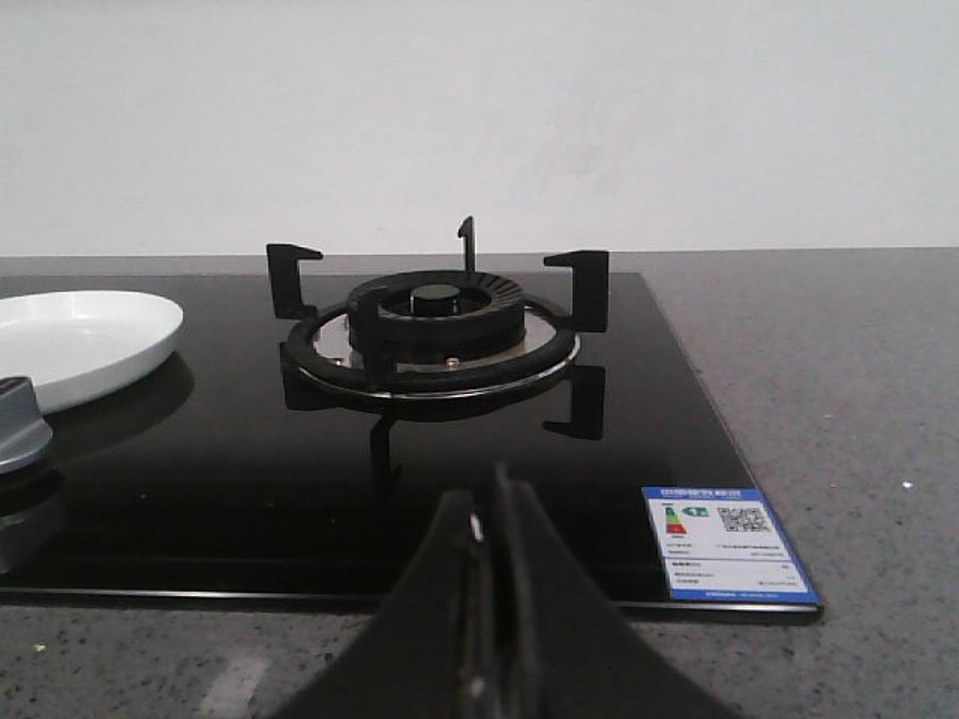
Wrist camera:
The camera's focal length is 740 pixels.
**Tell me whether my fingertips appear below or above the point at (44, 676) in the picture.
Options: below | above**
above

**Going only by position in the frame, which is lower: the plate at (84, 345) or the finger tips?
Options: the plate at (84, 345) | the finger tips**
the finger tips

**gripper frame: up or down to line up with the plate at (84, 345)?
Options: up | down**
down

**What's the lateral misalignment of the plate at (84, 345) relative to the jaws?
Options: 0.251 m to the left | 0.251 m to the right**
0.251 m to the left

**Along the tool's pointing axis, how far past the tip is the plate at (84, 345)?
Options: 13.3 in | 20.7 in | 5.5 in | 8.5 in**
13.3 in

